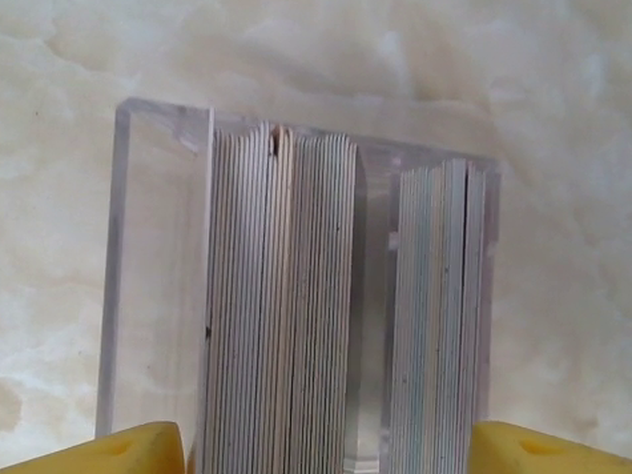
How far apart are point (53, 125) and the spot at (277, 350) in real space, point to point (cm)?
11.4cm

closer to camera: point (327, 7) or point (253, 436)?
point (253, 436)

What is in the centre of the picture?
It is a clear plastic holder with stacks of thin cards standing on edge.

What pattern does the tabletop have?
It has a cream, marble-like mottled pattern.

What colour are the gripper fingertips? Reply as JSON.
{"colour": "yellow"}

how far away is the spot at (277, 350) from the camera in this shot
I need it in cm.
10.2cm

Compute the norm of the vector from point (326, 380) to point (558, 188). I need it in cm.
14.0cm

